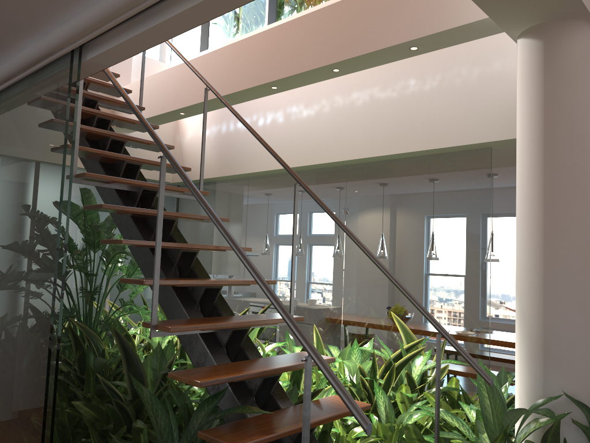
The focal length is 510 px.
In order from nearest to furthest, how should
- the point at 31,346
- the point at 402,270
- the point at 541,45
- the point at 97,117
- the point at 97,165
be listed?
the point at 31,346 < the point at 541,45 < the point at 97,165 < the point at 97,117 < the point at 402,270

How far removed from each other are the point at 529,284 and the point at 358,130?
6.77ft

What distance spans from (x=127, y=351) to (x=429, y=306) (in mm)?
2084

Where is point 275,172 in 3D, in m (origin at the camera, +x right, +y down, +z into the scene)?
(-0.18, -0.45, 4.72)

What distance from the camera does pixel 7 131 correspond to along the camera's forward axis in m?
2.59

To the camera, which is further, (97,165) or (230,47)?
(230,47)

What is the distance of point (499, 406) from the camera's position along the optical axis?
2169mm

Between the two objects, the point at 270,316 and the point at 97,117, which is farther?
the point at 97,117

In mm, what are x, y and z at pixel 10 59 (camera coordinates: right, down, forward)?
(-1302, -740, 2341)

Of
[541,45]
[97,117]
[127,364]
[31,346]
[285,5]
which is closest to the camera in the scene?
[31,346]

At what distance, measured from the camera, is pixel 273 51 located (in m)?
3.60

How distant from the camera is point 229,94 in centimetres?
392

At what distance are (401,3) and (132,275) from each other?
2.63 meters

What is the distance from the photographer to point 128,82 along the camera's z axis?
536cm

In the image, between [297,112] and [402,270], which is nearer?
[402,270]

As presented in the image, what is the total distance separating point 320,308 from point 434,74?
6.72 feet

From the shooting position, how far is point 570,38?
227cm

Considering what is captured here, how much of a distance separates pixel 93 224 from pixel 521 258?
2683 mm

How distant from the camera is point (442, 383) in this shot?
129 inches

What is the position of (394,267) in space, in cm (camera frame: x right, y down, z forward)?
(75, 34, 384)

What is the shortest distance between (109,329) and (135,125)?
4.56 ft

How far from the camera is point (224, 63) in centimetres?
397

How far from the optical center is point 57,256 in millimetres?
2087
